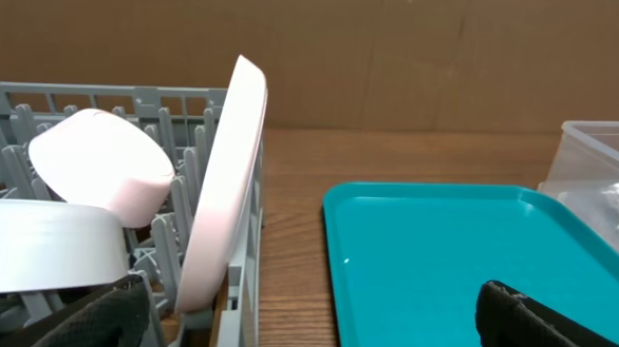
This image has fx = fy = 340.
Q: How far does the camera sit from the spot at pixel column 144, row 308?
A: 9.4 centimeters
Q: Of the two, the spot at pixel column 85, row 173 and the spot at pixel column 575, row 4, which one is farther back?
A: The spot at pixel column 575, row 4
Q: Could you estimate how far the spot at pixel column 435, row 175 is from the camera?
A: 49.9 centimeters
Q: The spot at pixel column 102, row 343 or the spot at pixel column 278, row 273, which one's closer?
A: The spot at pixel column 102, row 343
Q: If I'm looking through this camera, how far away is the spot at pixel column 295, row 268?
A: 32.9 centimeters
